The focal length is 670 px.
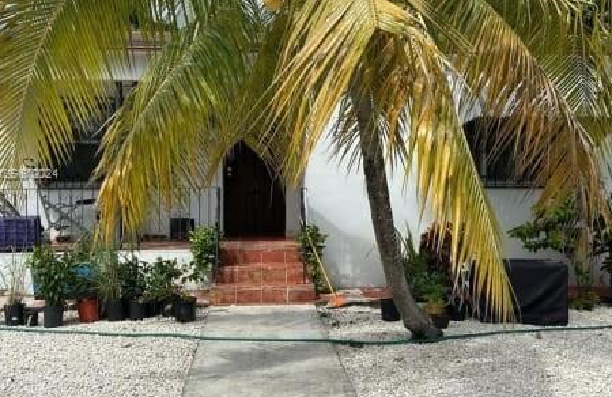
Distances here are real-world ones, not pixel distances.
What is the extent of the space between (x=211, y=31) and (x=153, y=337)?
11.8 ft

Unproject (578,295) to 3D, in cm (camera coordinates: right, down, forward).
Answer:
(370, 132, 912)

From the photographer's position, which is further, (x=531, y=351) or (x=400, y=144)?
(x=531, y=351)

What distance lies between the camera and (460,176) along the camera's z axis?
10.9 feet

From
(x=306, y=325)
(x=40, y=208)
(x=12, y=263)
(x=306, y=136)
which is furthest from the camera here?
(x=40, y=208)

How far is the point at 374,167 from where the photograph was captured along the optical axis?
19.8ft

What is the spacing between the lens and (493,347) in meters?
6.75

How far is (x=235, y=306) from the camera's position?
882 centimetres

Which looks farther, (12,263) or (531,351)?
(12,263)

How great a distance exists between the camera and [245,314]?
27.4 ft

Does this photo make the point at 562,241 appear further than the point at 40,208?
No

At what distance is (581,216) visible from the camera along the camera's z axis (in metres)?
7.14

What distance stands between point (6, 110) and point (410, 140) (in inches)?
108

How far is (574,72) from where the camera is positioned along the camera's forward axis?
19.2 feet

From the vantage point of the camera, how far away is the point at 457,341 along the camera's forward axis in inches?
272

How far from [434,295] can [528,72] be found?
3.37 meters

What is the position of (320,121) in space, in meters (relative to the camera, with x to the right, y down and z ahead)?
(0.07, -0.35, 3.06)

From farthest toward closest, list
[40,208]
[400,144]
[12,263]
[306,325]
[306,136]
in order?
[40,208]
[12,263]
[306,325]
[400,144]
[306,136]

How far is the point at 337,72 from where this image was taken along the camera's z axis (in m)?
3.10

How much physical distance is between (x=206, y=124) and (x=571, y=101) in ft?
10.3

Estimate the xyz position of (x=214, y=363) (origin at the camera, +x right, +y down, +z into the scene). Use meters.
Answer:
(-0.86, 1.55, 6.33)

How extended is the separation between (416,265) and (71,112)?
16.2 feet

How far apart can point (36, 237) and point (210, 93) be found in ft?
18.9
